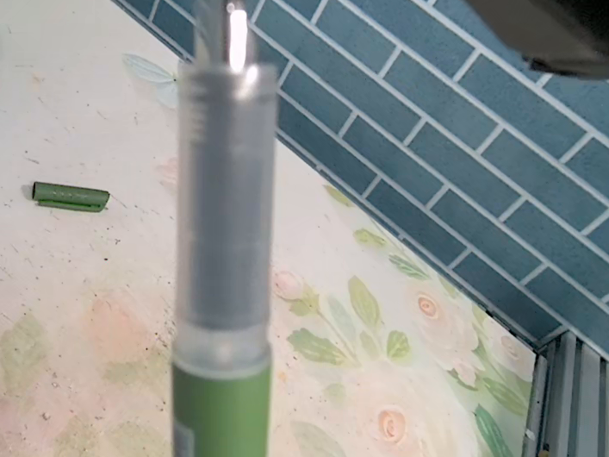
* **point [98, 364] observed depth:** 14 in
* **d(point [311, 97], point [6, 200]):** 15 in
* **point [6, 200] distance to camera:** 15 in
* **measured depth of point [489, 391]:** 22 in
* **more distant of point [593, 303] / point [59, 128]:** point [593, 303]
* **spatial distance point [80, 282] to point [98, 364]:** 2 in
